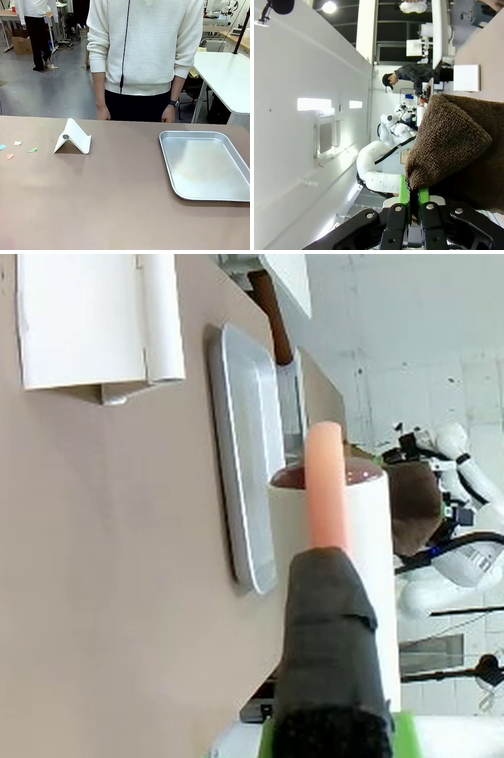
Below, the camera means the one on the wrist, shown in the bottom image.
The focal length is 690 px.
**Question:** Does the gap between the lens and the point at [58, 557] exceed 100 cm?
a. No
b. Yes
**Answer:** a.

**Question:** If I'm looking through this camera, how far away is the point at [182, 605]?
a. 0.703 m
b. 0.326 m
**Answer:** a.

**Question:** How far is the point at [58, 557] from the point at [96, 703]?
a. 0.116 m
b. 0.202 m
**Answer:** a.

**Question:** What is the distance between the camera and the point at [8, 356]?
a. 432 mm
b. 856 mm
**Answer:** a.

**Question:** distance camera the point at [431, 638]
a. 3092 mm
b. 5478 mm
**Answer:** a.

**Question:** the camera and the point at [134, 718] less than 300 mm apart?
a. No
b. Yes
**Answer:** a.

